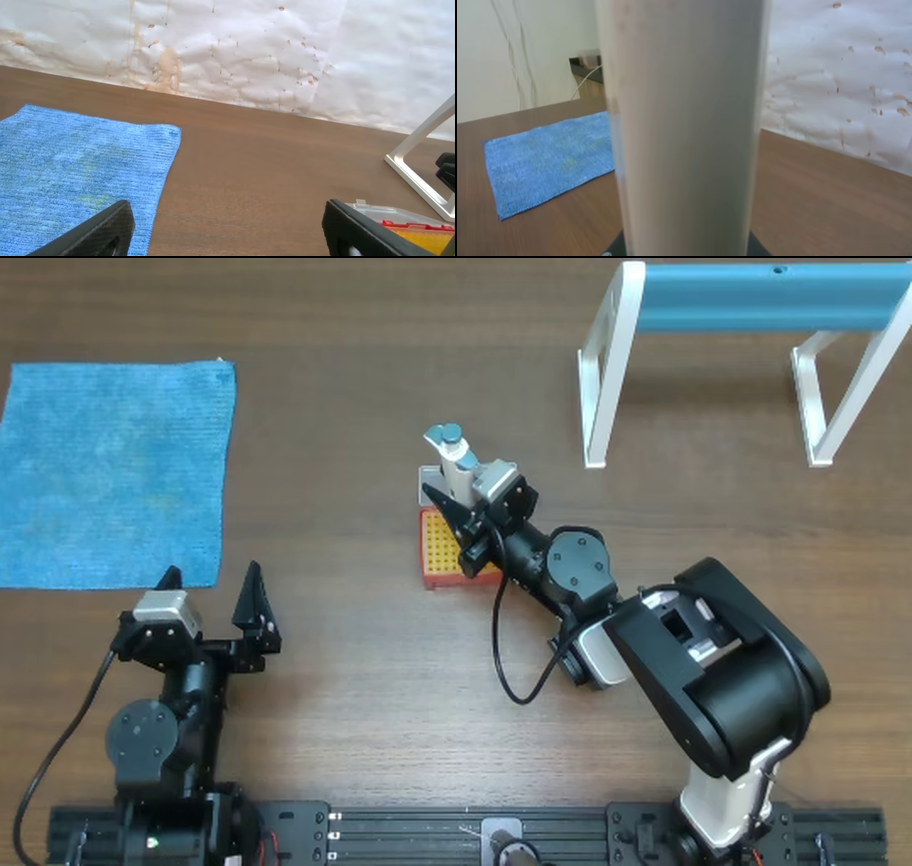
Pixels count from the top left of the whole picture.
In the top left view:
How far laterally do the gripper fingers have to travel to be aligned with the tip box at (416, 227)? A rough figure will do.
My estimate is 23 centimetres to the right.
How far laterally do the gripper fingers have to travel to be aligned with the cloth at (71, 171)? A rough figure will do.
My estimate is 21 centimetres to the left.
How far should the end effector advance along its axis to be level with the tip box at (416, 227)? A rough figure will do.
Around 14 centimetres to go.
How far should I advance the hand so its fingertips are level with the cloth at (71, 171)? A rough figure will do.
Roughly 17 centimetres ahead of the tips.
